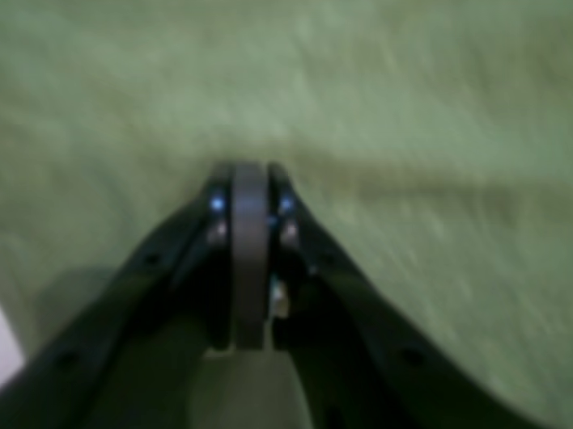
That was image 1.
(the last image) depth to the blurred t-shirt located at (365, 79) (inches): 5.5
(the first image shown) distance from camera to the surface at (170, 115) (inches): 5.3
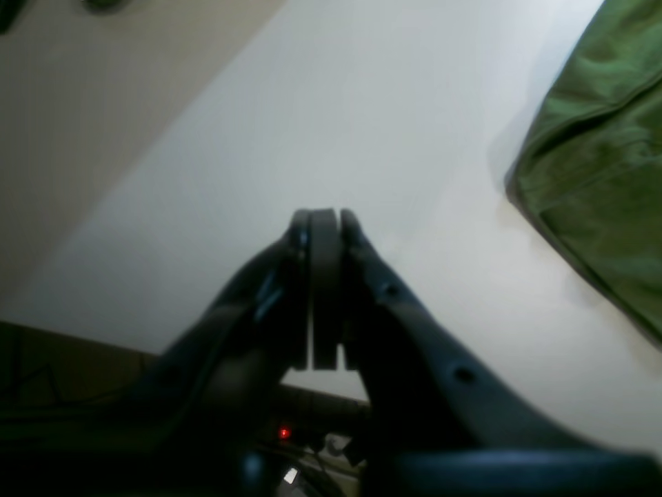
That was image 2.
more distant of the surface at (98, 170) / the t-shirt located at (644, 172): surface at (98, 170)
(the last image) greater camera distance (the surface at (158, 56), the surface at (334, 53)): surface at (158, 56)
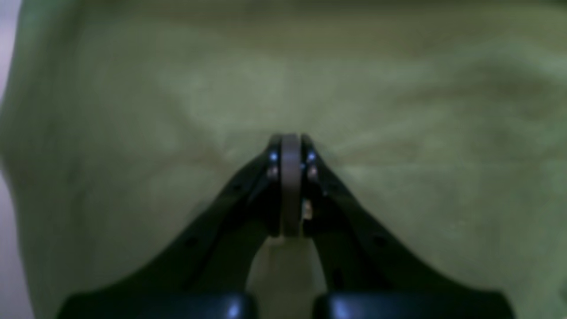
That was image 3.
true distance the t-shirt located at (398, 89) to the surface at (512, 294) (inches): 4.9
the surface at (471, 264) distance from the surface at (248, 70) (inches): 6.4
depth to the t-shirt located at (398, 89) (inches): 5.1
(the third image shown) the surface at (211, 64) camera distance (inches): 5.5
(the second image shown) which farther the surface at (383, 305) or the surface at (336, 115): surface at (336, 115)
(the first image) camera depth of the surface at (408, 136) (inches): 5.5
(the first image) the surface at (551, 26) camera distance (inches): 5.7
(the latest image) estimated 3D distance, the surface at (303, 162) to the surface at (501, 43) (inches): 4.8
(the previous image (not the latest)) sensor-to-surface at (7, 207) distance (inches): 12.7
